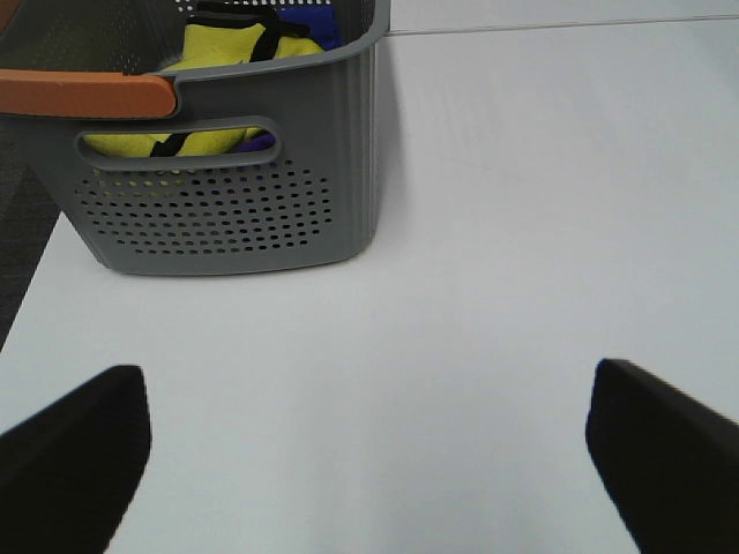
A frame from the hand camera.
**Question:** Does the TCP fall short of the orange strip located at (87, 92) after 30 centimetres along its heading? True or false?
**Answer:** false

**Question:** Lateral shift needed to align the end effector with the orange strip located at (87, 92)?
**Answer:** left 0.139 metres

